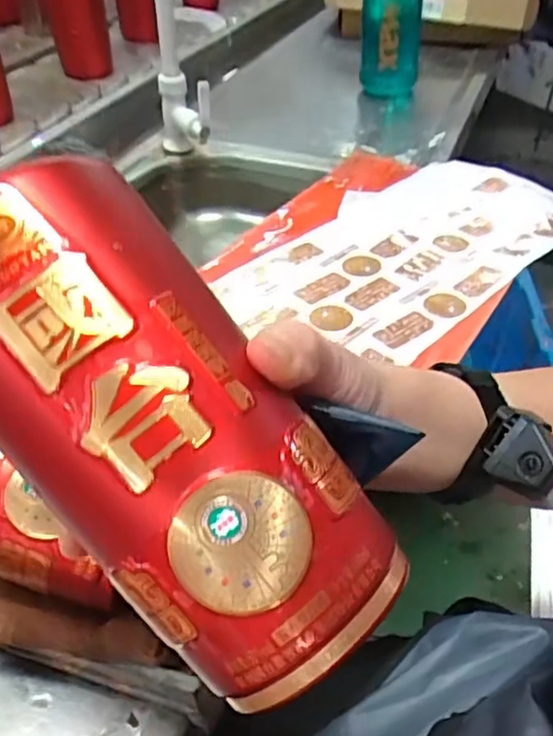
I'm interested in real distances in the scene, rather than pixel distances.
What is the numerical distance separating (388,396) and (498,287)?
39.6 cm

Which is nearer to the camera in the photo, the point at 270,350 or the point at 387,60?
the point at 270,350

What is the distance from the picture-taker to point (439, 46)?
130.9 cm

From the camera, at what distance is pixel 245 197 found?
962mm

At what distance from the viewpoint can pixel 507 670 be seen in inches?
14.40

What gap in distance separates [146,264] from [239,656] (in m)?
0.116

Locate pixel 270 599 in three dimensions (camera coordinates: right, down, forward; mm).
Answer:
(-2, 64, 175)

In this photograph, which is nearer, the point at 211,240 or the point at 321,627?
the point at 321,627

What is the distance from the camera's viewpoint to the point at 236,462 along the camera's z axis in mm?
180

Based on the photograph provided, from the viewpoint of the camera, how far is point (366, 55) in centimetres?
110.0

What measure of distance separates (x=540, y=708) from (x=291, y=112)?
930 mm

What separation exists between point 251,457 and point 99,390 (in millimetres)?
45

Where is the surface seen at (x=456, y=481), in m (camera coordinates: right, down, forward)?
(0.093, 0.059, 0.327)

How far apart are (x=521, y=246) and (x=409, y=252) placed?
0.395 feet

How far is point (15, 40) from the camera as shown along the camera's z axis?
1206 mm

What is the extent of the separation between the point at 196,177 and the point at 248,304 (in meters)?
0.391

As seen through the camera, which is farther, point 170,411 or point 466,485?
point 466,485

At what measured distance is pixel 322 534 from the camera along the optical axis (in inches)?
7.21

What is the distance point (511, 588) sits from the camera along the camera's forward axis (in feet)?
3.626

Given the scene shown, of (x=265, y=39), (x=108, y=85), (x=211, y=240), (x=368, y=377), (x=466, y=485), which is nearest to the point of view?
(x=368, y=377)

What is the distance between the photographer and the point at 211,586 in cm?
17.6

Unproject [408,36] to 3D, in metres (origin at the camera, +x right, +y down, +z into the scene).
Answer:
(0.214, -0.528, 1.074)

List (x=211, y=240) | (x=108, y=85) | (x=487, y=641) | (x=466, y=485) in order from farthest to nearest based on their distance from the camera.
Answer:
(x=108, y=85)
(x=211, y=240)
(x=487, y=641)
(x=466, y=485)
